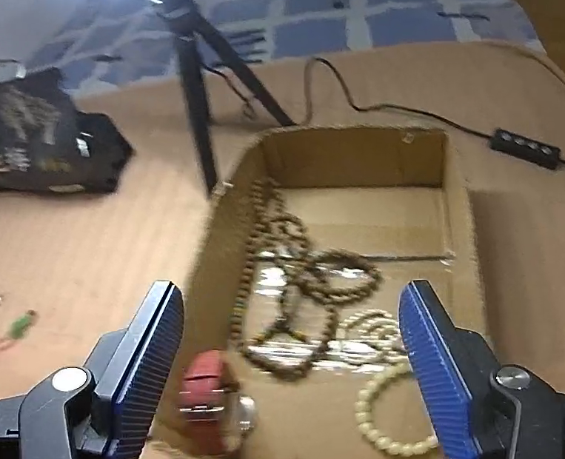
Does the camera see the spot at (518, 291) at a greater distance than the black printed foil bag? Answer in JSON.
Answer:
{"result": false}
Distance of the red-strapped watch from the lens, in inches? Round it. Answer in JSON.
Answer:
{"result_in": 9}
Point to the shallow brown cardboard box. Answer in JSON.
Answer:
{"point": [464, 198]}
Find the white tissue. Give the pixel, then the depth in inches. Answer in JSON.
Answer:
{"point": null, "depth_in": null}
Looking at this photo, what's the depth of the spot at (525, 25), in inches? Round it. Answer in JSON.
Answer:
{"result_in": 21}
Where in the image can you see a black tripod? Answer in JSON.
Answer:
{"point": [191, 77]}
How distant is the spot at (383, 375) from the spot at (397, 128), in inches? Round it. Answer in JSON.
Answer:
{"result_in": 7}
